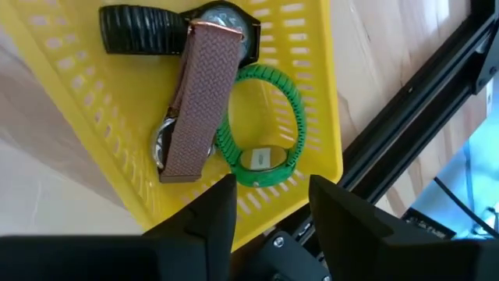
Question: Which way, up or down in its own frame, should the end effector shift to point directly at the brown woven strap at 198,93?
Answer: It's up in the gripper's frame.

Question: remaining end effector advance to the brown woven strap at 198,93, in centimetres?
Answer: Roughly 2.4 cm.

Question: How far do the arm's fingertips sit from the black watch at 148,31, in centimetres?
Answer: Estimated at 8.2 cm.

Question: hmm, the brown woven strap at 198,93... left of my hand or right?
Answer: Left.

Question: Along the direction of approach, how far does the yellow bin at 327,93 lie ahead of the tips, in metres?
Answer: 0.037 m or so.

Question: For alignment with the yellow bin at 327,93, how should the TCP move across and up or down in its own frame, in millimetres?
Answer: Go 30 mm right and 33 mm up.

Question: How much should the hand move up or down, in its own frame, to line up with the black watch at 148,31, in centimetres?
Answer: You'd move 6.2 cm up.

